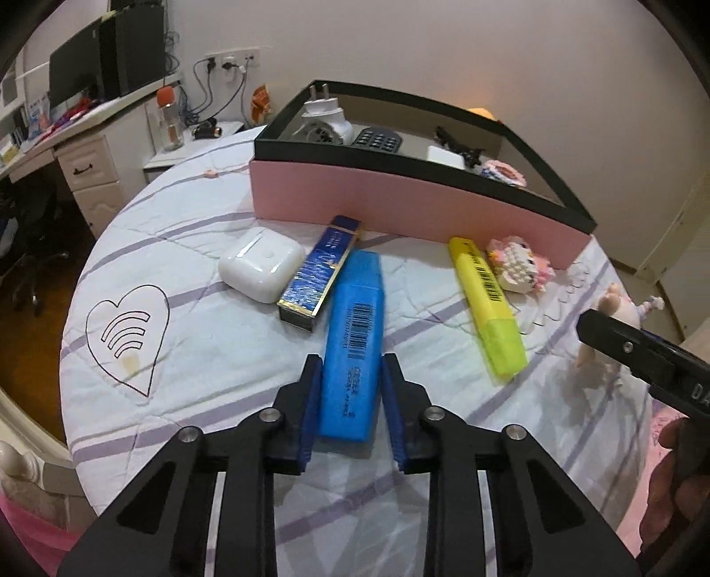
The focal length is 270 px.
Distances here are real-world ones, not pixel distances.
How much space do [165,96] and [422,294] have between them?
104.9 centimetres

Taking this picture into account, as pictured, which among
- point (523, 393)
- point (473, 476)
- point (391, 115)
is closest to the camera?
point (473, 476)

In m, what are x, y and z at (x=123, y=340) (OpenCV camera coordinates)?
(-0.122, 0.026, 0.109)

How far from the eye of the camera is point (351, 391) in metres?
0.105

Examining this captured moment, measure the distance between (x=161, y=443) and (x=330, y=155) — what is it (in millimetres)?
174

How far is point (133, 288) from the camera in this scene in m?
0.129

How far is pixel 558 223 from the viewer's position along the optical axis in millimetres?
162

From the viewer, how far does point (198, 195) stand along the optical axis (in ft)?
0.613

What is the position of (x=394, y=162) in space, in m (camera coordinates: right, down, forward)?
(0.027, -0.076, 0.146)

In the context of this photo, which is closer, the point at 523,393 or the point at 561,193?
the point at 523,393

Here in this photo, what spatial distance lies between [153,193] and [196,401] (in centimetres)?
19.1

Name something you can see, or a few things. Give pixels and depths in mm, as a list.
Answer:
- bed [200, 355]: 115 mm

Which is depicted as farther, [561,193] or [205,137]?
[205,137]

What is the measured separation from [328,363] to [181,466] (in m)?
0.072

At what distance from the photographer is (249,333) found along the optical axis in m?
0.127

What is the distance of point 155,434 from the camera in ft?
0.290

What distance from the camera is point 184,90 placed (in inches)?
30.82

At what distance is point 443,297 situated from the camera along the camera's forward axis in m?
0.160
